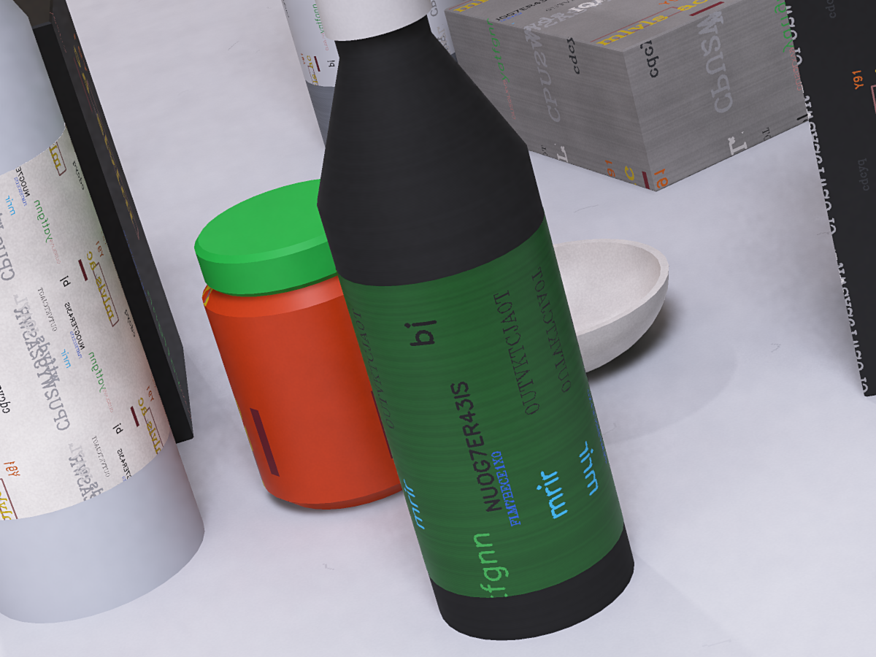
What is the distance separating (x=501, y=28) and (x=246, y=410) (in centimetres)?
31.7

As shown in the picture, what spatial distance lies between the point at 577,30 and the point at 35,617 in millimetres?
372

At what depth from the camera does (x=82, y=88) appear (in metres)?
0.792

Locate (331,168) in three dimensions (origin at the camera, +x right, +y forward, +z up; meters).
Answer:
(-0.029, 0.588, 0.043)

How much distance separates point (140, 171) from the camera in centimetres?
113.7

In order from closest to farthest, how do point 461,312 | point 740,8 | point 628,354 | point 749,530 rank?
point 461,312
point 749,530
point 628,354
point 740,8

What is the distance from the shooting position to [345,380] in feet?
2.311

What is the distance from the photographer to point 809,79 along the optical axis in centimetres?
66.1

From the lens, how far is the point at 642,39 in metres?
0.899

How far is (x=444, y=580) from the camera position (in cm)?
63.1

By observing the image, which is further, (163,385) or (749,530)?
(163,385)

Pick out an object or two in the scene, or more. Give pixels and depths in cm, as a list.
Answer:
- bottle [466, 333]: 58.7 cm

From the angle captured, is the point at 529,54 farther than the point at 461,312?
Yes

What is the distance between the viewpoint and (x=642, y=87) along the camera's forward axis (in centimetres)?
90.2

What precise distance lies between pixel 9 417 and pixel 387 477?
12.7 centimetres

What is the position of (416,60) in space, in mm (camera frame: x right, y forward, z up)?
(-6, 575, 71)

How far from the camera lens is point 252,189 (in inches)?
41.85

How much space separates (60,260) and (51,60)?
0.360ft
